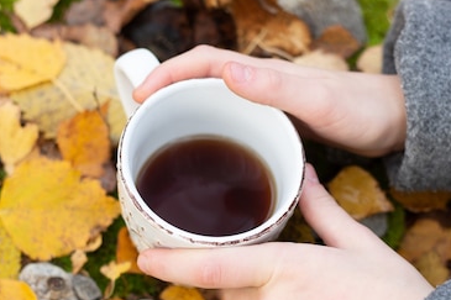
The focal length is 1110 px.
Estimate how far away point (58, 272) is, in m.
0.574
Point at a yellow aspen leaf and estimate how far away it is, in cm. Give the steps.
Location: (53, 209)
Edges: (0, 200), (115, 217)
Apparent size = √((115 - 0)² + (217 - 200)²) = 116 px
Physical size ≈ 6.1 cm
Depth = focal length · physical size / apparent size = 1110 · 6.1 / 116 = 58.4 cm
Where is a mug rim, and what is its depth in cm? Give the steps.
Location: (181, 231)
Edges: (121, 140), (294, 209)
Apparent size = √((294 - 121)² + (209 - 140)²) = 186 px
Physical size ≈ 8.4 cm
Depth = focal length · physical size / apparent size = 1110 · 8.4 / 186 = 50.1 cm
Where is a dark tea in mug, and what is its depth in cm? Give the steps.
Location: (208, 187)
Edges: (137, 175), (273, 198)
Apparent size = √((273 - 137)² + (198 - 175)²) = 138 px
Physical size ≈ 7.0 cm
Depth = focal length · physical size / apparent size = 1110 · 7.0 / 138 = 56.3 cm
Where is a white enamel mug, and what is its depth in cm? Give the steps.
Location: (199, 122)
Edges: (120, 98), (298, 199)
Apparent size = √((298 - 120)² + (199 - 98)²) = 205 px
Physical size ≈ 10.0 cm
Depth = focal length · physical size / apparent size = 1110 · 10.0 / 205 = 54.1 cm
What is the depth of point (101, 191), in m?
0.585
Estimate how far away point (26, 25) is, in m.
0.634
